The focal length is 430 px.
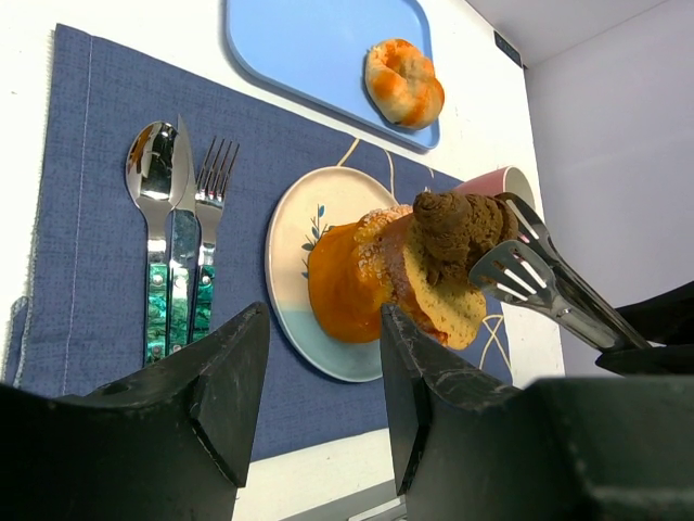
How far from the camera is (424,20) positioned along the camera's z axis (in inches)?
23.01

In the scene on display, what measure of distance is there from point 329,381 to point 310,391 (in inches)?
0.86

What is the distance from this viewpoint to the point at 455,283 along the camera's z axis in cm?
32.6

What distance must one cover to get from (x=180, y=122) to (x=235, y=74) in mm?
80

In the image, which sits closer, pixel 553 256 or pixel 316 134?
pixel 553 256

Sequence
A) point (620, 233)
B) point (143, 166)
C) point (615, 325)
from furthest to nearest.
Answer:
point (620, 233)
point (615, 325)
point (143, 166)

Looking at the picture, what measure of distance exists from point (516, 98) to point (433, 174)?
1.274ft

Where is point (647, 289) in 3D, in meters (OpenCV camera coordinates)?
(0.526, 0.042, 0.716)

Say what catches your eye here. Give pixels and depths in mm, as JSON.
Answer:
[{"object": "bread", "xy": [460, 308], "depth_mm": 330}, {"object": "plate", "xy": [295, 212], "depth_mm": 381}]

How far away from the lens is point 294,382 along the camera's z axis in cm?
35.6

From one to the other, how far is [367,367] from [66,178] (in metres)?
0.288

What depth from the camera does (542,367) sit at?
68.5 cm

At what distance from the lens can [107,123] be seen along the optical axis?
0.940 ft

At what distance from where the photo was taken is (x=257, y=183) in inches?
14.27

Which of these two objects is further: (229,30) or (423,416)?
(229,30)

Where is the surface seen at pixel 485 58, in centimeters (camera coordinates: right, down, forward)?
(25.4, -35.8, 73.3)

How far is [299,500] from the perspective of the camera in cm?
34.6

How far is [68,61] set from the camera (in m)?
0.275
